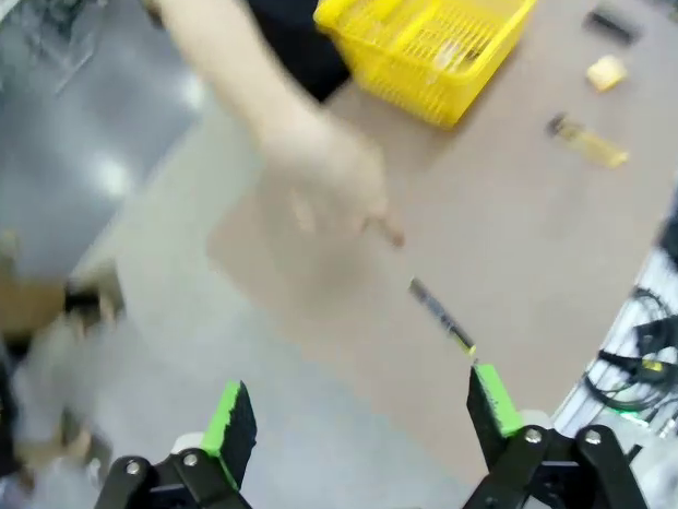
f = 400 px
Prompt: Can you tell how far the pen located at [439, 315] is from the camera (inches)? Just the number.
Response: 21.1

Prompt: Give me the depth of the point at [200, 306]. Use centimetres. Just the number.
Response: 154.7

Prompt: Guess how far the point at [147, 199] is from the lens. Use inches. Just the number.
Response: 68.2

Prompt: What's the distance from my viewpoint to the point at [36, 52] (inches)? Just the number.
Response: 98.8

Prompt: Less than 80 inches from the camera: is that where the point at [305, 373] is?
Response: Yes.

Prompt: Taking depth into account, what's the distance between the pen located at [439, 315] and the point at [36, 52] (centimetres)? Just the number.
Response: 402.5

